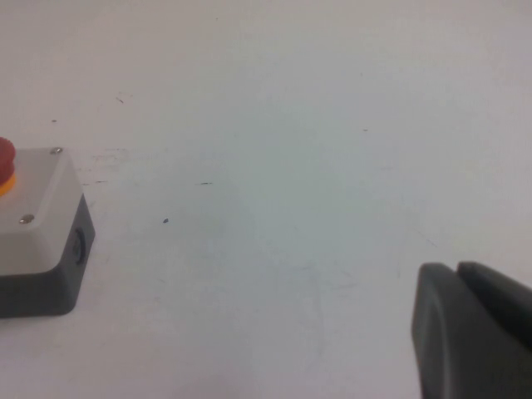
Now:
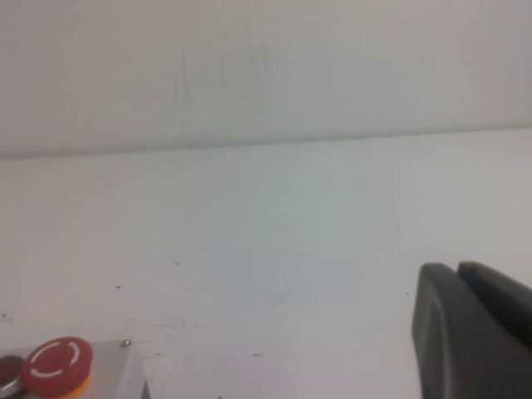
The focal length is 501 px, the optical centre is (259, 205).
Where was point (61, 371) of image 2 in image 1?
out of view
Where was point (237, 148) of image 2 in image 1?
out of view
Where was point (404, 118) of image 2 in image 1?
out of view
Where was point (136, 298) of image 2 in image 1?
[75, 131]
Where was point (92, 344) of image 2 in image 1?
[18, 151]
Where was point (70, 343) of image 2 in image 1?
out of view
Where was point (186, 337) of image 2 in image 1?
[130, 167]
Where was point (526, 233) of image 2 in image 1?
[489, 75]
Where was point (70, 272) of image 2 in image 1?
out of view
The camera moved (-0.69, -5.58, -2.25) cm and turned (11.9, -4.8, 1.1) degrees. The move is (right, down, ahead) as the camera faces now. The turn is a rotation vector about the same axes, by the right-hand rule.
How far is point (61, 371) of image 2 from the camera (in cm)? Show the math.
In image 1: out of view, so can't triangulate
Estimated depth ≈ 27.5 cm
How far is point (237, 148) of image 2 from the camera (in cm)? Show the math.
In image 1: out of view, so can't triangulate
Estimated depth ≈ 77.6 cm
